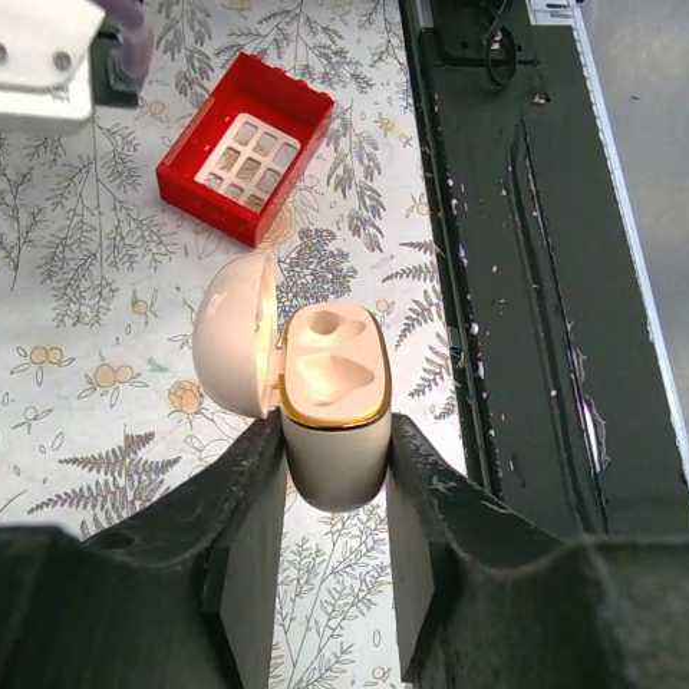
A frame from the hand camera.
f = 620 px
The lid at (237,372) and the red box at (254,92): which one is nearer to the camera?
lid
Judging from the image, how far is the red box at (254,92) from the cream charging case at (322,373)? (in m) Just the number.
0.310
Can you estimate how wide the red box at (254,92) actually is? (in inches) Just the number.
2.8
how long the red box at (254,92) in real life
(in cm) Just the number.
10.4
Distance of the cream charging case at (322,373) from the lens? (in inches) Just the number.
5.0
